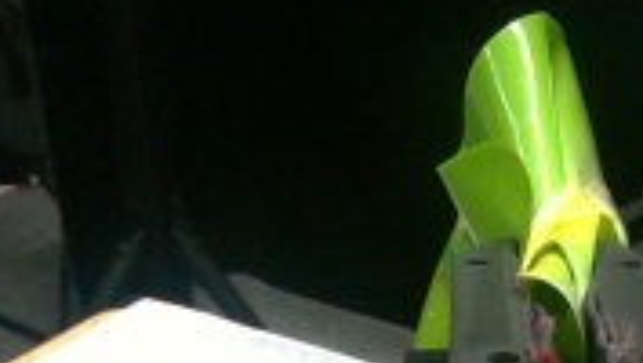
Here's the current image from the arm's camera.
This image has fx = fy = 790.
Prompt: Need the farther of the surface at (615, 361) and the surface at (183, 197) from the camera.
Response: The surface at (183, 197)

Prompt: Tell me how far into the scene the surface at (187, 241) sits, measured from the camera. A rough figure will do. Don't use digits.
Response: Five feet

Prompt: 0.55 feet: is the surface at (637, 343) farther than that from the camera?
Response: No

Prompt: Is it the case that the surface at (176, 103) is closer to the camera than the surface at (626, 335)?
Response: No

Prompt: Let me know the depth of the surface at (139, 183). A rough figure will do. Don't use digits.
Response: Five feet

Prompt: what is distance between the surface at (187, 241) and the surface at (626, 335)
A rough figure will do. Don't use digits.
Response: Five feet

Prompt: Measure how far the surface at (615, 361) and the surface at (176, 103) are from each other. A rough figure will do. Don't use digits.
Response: Five feet

